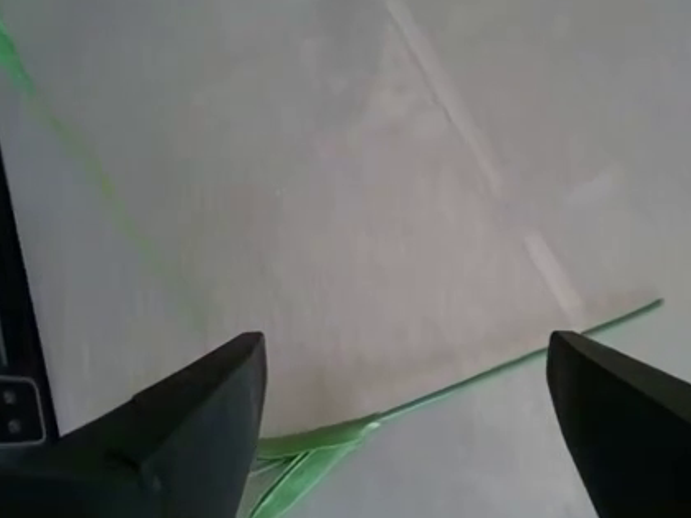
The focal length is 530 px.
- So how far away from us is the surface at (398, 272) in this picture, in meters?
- about 0.340 meters
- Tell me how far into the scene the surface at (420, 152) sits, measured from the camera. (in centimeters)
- about 36.1 centimeters
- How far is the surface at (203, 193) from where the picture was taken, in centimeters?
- about 37.9 centimeters
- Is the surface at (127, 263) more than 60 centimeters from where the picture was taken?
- no
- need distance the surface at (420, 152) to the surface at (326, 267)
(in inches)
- about 4.0 inches
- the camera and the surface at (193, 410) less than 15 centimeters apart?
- yes
